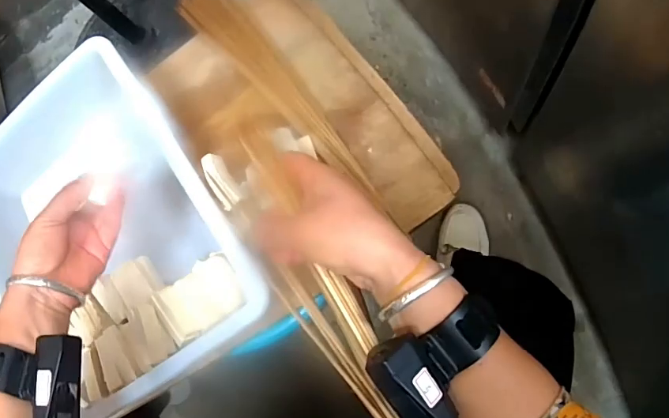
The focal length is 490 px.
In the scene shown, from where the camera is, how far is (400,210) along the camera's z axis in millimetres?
482

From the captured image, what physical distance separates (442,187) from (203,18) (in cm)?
34.2

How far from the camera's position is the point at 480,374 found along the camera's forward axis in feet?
0.955

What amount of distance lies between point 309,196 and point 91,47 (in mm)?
324

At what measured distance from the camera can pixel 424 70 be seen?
0.924 m

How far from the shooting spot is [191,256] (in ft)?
1.665

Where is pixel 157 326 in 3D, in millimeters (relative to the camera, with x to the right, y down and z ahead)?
(-163, 110, 425)

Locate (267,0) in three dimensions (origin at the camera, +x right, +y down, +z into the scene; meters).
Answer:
(-0.071, -0.251, 0.545)

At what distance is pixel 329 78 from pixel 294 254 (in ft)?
0.781

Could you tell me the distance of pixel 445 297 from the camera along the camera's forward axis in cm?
30.7

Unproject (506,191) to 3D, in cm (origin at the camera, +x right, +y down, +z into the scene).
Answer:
(31.4, -3.4, 84.6)

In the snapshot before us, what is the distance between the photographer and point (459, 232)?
0.790 meters

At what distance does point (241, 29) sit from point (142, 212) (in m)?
0.240

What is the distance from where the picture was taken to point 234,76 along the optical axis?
0.539m

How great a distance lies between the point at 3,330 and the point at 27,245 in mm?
71

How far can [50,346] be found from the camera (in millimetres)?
274

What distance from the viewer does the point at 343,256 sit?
1.053 feet
